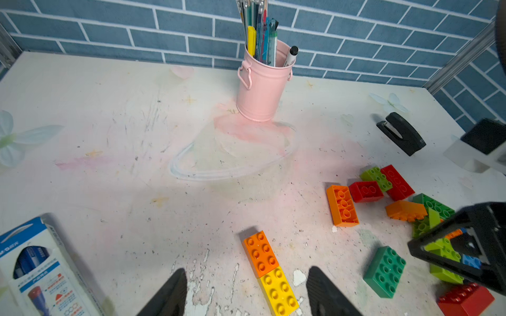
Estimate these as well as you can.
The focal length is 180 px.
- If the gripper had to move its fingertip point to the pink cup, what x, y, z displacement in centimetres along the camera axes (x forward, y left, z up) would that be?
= (21.6, -3.0, 19.7)
